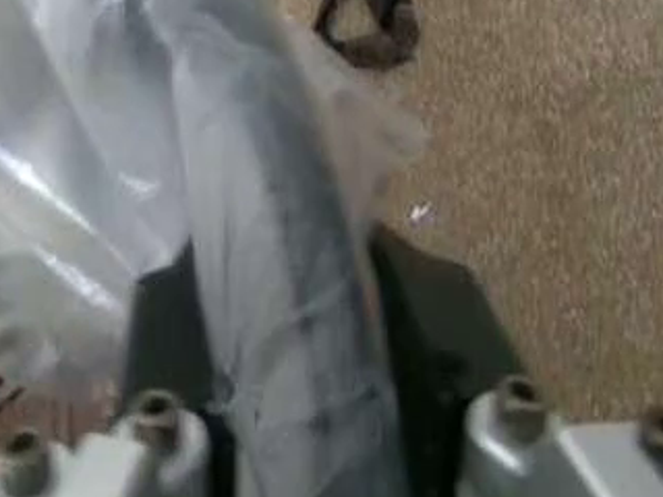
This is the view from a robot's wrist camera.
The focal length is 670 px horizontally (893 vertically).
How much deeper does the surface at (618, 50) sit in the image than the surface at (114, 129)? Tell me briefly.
21 centimeters behind.
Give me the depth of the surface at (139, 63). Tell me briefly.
Depth: 12 centimeters.
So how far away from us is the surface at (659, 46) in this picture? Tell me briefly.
That's 33 centimeters.
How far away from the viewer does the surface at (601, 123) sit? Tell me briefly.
34 centimeters, roughly.
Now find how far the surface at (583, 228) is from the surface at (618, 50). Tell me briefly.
7 centimeters or so.
